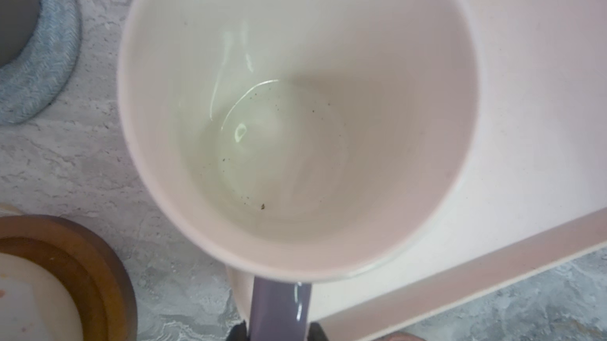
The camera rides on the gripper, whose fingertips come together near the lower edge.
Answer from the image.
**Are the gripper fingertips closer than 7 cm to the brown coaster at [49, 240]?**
no

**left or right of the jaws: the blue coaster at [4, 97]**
left

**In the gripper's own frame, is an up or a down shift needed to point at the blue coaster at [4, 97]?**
up

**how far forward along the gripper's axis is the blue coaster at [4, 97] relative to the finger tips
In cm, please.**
about 8 cm

